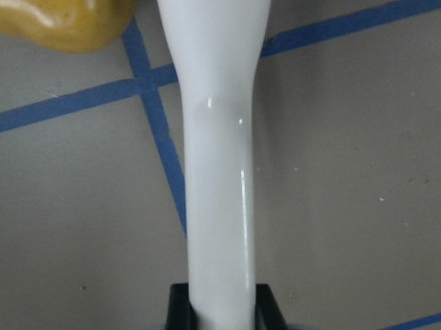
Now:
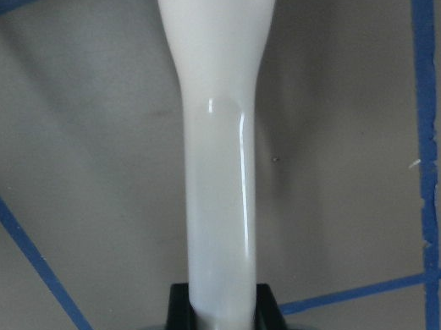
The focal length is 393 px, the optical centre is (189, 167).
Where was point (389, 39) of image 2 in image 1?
[154, 204]
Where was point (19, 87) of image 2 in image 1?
out of view
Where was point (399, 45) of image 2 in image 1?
[162, 208]
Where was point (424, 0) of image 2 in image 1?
[175, 180]
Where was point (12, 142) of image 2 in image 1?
out of view
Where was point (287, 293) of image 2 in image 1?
out of view
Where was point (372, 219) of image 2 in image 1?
out of view
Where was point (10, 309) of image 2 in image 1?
out of view
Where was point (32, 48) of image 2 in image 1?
out of view
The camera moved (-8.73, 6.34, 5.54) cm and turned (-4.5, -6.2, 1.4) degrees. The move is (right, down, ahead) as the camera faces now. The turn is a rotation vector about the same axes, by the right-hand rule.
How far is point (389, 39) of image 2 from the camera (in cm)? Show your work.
Same point in image 1: (154, 204)
Lens distortion: small
With the camera's turn undone = (154, 204) rotated by (4.5, 6.2, -1.4) degrees = (197, 173)
Parallax in x = 197 - 389 = -192 px
Pixels from centre = 197 - 189 = 8 px
Depth = (focal length * move right - pixels from centre * move ahead) / parallax = (393 * (-8.73) - 8 * 5.54) / (-192) = (-3430.89 - 44.32) / (-192) = -3475.21 / (-192) = 18.1 cm
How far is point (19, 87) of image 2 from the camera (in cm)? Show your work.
Same point in image 1: out of view, so can't triangulate
Depth by eye: about 19.0 cm
